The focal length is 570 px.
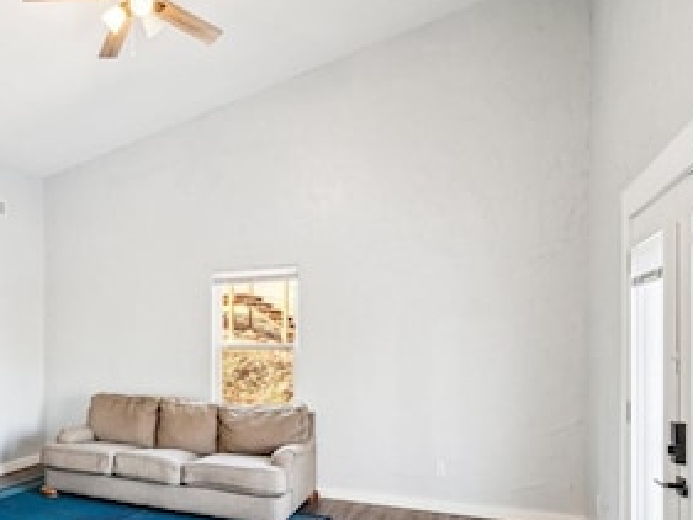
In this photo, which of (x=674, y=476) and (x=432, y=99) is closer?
(x=674, y=476)

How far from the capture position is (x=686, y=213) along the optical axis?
2.54 meters

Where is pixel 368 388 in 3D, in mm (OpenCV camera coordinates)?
(125, 1106, 4872)

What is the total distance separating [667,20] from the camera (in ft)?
9.53

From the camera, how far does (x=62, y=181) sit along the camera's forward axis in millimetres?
5806

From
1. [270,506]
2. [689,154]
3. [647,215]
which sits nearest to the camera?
[689,154]

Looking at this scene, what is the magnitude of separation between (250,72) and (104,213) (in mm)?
2043

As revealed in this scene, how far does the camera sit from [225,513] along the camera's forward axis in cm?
388

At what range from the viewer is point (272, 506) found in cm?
380

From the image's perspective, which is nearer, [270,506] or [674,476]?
[674,476]

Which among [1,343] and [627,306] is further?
[1,343]

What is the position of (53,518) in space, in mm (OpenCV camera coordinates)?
(-2169, 1922, 3592)

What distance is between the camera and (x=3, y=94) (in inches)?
164

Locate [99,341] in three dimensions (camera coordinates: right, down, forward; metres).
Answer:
(-2.61, 0.85, 5.48)

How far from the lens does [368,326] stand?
195 inches

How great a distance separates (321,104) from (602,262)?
8.38 feet

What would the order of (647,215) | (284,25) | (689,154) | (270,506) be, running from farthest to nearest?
1. (284,25)
2. (270,506)
3. (647,215)
4. (689,154)

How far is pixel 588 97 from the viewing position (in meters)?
4.83

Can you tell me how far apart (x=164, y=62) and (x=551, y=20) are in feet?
9.30

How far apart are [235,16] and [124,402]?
3287mm

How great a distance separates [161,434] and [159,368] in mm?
834

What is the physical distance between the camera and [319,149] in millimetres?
5258

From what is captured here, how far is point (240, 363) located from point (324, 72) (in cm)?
266
